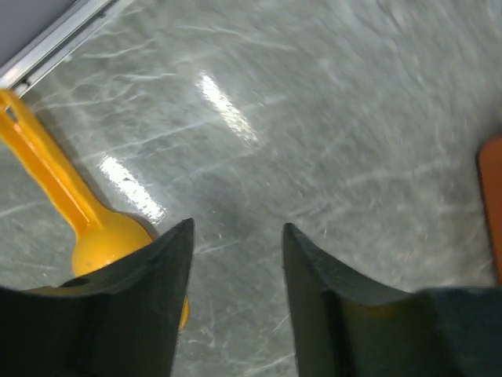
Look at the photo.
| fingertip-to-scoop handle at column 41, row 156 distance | 16.8 cm |
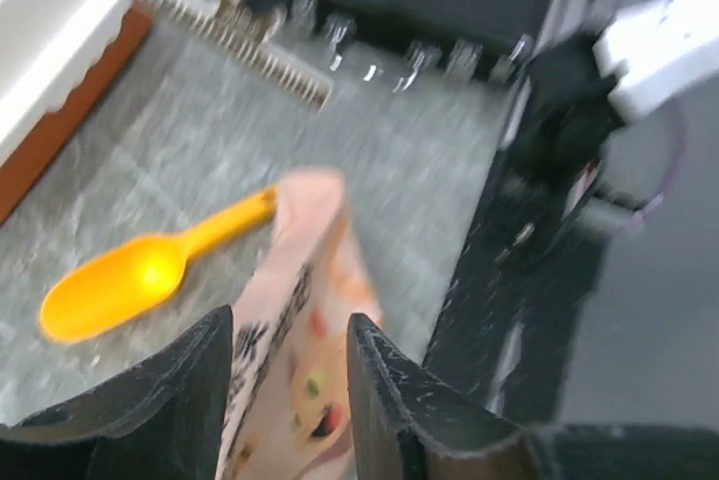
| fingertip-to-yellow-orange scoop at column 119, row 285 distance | 33.7 cm |
